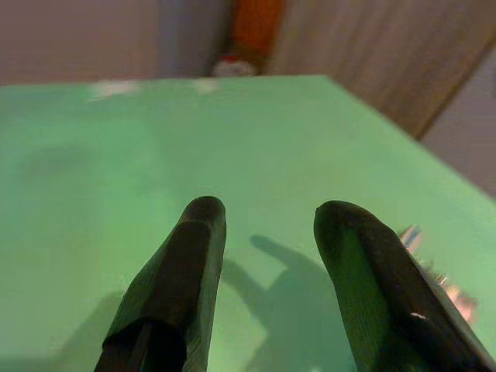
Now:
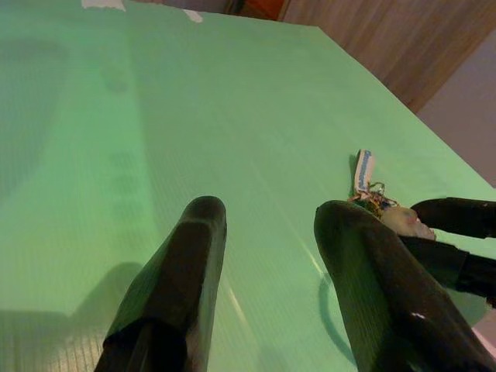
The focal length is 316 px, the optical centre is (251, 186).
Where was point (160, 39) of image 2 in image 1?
[178, 118]
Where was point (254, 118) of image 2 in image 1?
[286, 192]
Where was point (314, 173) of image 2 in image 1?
hidden
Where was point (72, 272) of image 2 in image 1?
out of view
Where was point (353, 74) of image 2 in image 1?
[363, 119]
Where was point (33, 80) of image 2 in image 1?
[67, 194]
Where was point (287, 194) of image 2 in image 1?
hidden
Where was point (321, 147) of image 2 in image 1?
hidden
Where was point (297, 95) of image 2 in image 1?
[319, 156]
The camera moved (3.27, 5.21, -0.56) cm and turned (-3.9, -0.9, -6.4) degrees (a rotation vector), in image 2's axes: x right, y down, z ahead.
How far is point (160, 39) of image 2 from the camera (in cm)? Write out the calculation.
In image 1: (178, 118)
Lens distortion: small
Corrected for the turn = (178, 118) rotated by (3.9, 0.9, 6.4) degrees = (191, 88)
Shift in y = 88 − 39 = 49 px
Pixels from centre = 88 − 186 = -98 px
Depth = (focal length × move down − pixels from centre × move ahead) ÷ shift = (316 × 5.21 − (-98) × (-0.56)) ÷ 49 = (1646.36 − 54.88) ÷ 49 = 1591.48 ÷ 49 = 32.5 cm
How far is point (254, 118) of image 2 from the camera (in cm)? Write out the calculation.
In image 1: (286, 192)
Lens distortion: small
Corrected for the turn = (286, 192) rotated by (3.9, 0.9, 6.4) degrees = (291, 175)
Shift in y = 175 − 118 = 57 px
Pixels from centre = 175 − 186 = -11 px
Depth = (focal length × move down − pixels from centre × move ahead) ÷ shift = (316 × 5.21 − (-11) × (-0.56)) ÷ 57 = (1646.36 − 6.16) ÷ 57 = 1640.2 ÷ 57 = 28.8 cm
